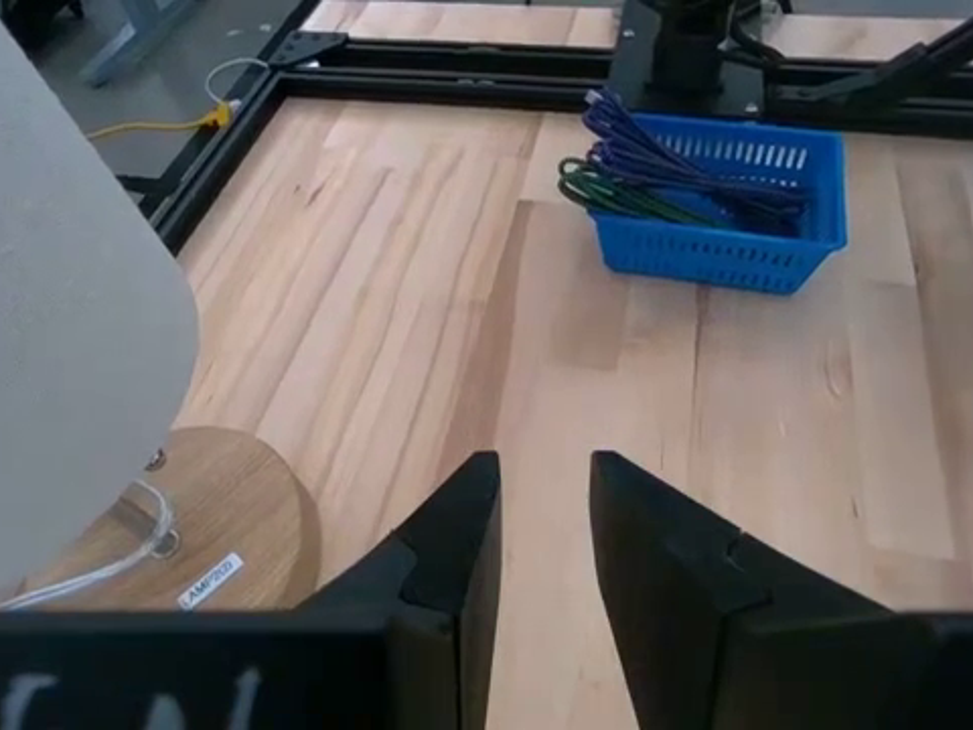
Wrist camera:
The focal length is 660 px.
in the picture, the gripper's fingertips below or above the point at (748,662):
above
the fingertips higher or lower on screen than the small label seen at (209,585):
higher
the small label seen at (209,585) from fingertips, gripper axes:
left: 15cm, down: 15cm, forward: 16cm
